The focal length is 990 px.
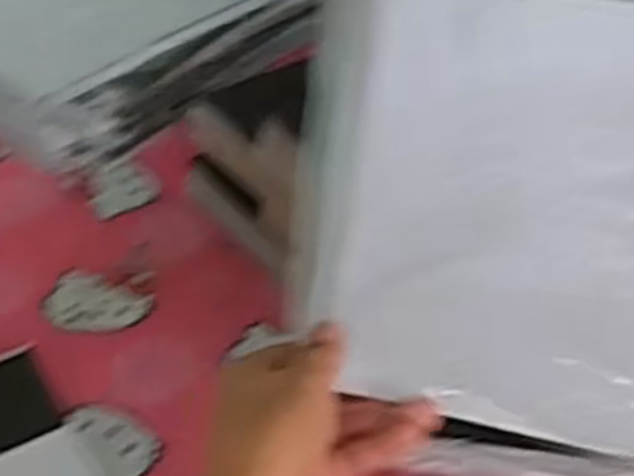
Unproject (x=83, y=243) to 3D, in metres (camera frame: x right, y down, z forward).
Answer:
(-0.207, 0.003, 0.890)

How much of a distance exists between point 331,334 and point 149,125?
1.808 ft

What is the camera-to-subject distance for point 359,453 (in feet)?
1.57

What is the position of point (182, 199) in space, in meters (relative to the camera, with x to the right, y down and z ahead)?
(-0.126, -0.038, 0.938)

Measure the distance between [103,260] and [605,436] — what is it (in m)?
0.49

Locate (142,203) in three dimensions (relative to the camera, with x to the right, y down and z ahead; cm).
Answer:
(-16.3, -3.4, 93.5)

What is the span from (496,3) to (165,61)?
36.9 cm

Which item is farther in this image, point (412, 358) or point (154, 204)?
point (154, 204)

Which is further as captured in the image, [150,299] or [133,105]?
[133,105]

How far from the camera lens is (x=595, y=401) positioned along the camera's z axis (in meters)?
0.53

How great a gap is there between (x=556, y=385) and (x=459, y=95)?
29.8cm

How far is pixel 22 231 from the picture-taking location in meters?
0.90

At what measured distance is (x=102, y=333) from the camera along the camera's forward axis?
2.642 feet

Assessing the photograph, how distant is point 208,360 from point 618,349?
0.33m

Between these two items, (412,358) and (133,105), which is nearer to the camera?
(412,358)

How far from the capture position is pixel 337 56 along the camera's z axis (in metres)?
0.79

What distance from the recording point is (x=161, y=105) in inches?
39.90

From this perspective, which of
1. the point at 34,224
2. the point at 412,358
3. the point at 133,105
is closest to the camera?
the point at 412,358

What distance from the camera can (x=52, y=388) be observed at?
2.499ft

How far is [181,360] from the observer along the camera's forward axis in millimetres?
784

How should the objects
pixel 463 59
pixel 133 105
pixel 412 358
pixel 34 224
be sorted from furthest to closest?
pixel 133 105
pixel 34 224
pixel 463 59
pixel 412 358

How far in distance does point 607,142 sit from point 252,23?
46.7 centimetres

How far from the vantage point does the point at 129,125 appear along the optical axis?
998mm
